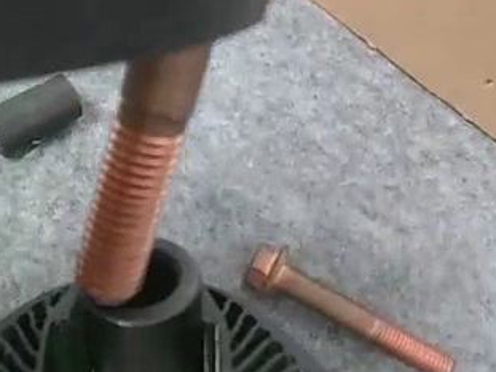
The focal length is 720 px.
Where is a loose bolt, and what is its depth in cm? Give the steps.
Position in the image: (346, 310)
Endpoints: (252, 261), (455, 361)
Apparent span = √((455 - 252)² + (361 - 261)²) = 226 px
Physical span ≈ 7.4 cm
Depth = focal length · physical span / apparent span = 720 · 7.4 / 226 = 23.6 cm
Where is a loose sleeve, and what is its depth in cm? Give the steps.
Position in the image: (29, 117)
Endpoints: (22, 94), (46, 142)
Apparent span = √((46 - 22)² + (142 - 94)²) = 54 px
Physical span ≈ 2.0 cm
Depth = focal length · physical span / apparent span = 720 · 2.0 / 54 = 26.7 cm
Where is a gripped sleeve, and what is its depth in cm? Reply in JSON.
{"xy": [141, 366], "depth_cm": 11.9}
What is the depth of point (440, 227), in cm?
27.5
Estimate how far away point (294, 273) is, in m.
0.246
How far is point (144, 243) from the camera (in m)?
0.117
